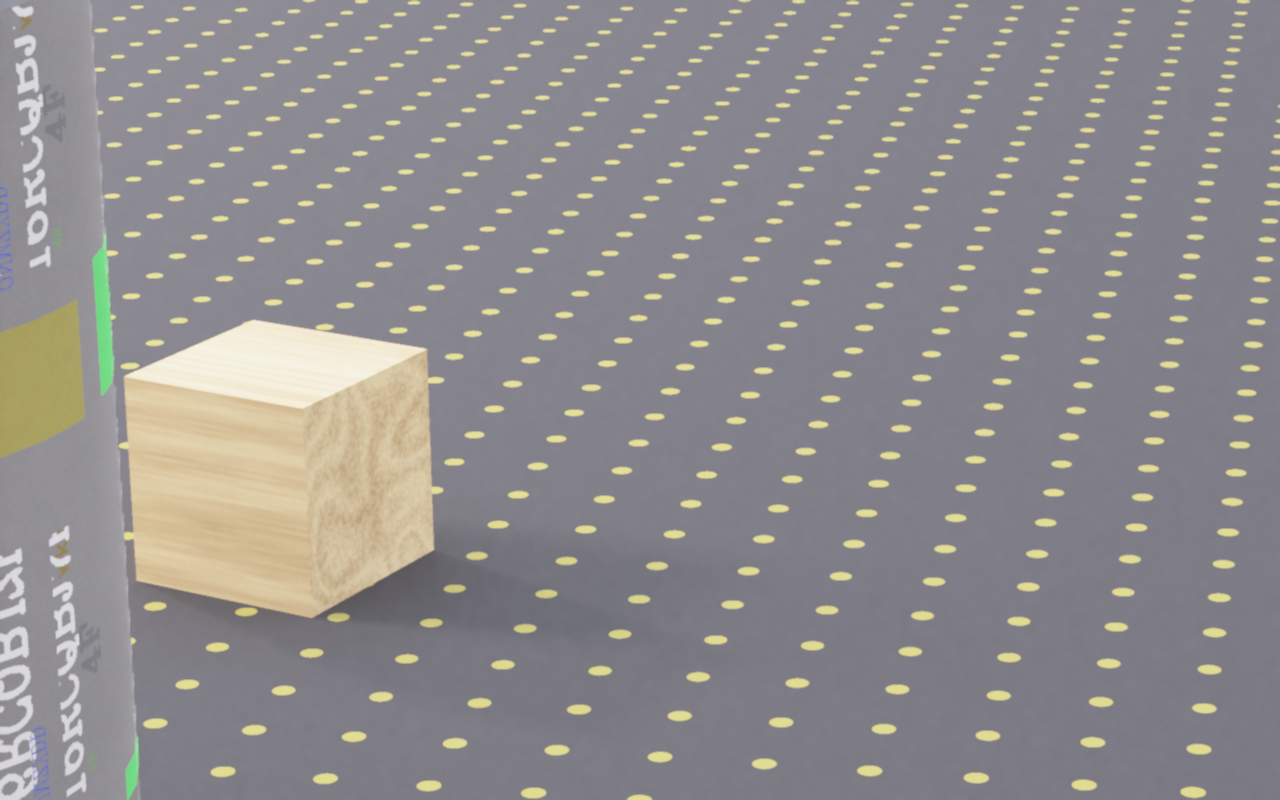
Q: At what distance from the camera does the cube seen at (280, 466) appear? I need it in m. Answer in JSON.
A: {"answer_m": 0.675}
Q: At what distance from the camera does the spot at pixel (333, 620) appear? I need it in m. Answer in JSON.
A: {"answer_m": 0.680}
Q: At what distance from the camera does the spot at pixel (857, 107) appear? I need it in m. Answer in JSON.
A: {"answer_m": 1.055}
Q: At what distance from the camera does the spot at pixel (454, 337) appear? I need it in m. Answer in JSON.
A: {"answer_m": 0.848}
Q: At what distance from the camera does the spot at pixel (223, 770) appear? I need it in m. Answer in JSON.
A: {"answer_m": 0.615}
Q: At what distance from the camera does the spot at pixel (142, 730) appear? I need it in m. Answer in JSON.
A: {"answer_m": 0.632}
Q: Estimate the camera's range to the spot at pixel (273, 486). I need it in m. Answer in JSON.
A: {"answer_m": 0.677}
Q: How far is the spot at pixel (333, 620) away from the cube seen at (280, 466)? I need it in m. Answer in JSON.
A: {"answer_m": 0.031}
